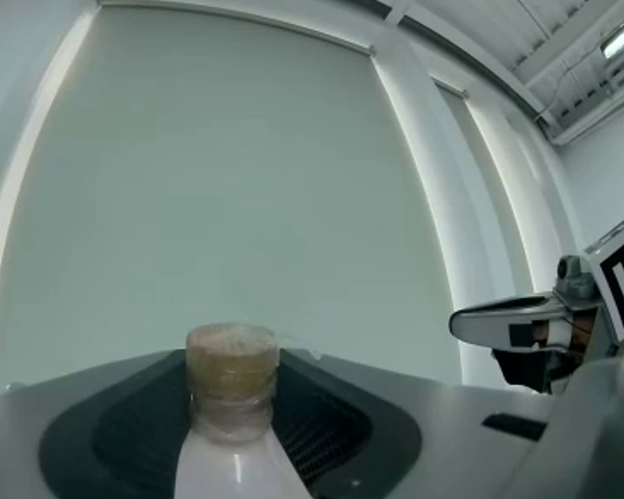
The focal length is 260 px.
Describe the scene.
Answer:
A wide-angle view looks up at tall, pale grey-green window shades with light showing around their edges, under a white ceiling. In the foreground, a white object with a tan, cap-like top stands in front of a dark, ridged surface. Part of a grey and black mechanical device is at the right.
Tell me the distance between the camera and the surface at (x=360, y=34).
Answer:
1264 mm
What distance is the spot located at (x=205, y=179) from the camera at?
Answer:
671 mm
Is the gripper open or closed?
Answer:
It's not clear from this view whether the gripper is open or closed.
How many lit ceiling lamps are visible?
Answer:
One lit ceiling lamp is visible, at the top right.
